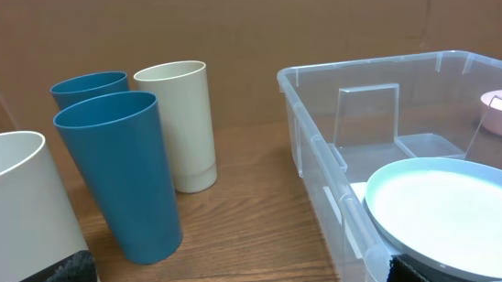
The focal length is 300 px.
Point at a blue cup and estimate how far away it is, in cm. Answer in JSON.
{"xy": [108, 126], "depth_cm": 23.1}
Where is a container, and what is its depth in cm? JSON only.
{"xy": [385, 110], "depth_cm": 44.7}
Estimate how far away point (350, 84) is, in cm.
42.9
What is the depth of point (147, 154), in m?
0.261
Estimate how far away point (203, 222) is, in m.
0.370
